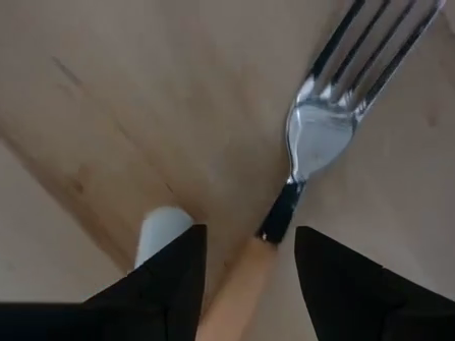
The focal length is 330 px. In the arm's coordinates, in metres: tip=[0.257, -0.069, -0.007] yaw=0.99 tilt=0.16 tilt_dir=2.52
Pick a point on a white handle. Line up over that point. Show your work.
White handle: at (162, 229)
Where the gripper would land: (255, 237)
Error right in the image ≈ -0.032 m
Error up in the image ≈ 0.004 m
Image right, in the arm's axes = (cos(yaw), sin(yaw)) = (cos(0.99), sin(0.99)) = (0.549, 0.836)
Image up, in the arm's axes = (-sin(yaw), cos(yaw)) = (-0.836, 0.549)
Move = error right * image right + error up * image up = -0.032 * (0.549, 0.836) + 0.004 * (-0.836, 0.549) = (-0.021, -0.025) m
Goal = tip + move = (0.257, -0.069) + (-0.021, -0.025) = (0.236, -0.094) m
Length of the move = sqrt((-0.021)^2 + (-0.025)^2) = 0.033 m
Lined up to begin with (within 0.02 m)? 0.033 >= 0.02, so no
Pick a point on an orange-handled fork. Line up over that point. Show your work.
Orange-handled fork: at (247, 285)
Where the gripper would land: (255, 237)
Error right in the image ≈ -0.003 m
Error up in the image ≈ -0.019 m
Image right, in the arm's axes = (cos(yaw), sin(yaw)) = (cos(0.99), sin(0.99)) = (0.549, 0.836)
Image up, in the arm's axes = (-sin(yaw), cos(yaw)) = (-0.836, 0.549)
Move = error right * image right + error up * image up = -0.003 * (0.549, 0.836) + (-0.019) * (-0.836, 0.549) = (0.014, -0.013) m
Goal = tip + move = (0.257, -0.069) + (0.014, -0.013) = (0.271, -0.082) m
Length of the move = sqrt(0.014^2 + (-0.013)^2) = 0.019 m
Lined up to begin with (within 0.02 m)? 0.019 < 0.02, so yes
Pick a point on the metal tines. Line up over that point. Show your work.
Metal tines: at (344, 69)
Where the gripper would land: (255, 237)
Error right in the image ≈ 0.028 m
Error up in the image ≈ 0.056 m
Image right, in the arm's axes = (cos(yaw), sin(yaw)) = (cos(0.99), sin(0.99)) = (0.549, 0.836)
Image up, in the arm's axes = (-sin(yaw), cos(yaw)) = (-0.836, 0.549)
Move = error right * image right + error up * image up = 0.028 * (0.549, 0.836) + 0.056 * (-0.836, 0.549) = (-0.031, 0.054) m
Goal = tip + move = (0.257, -0.069) + (-0.031, 0.054) = (0.226, -0.015) m
Length of the move = sqrt((-0.031)^2 + 0.054^2) = 0.062 m
Lined up to begin with (within 0.02 m)? 0.062 >= 0.02, so no
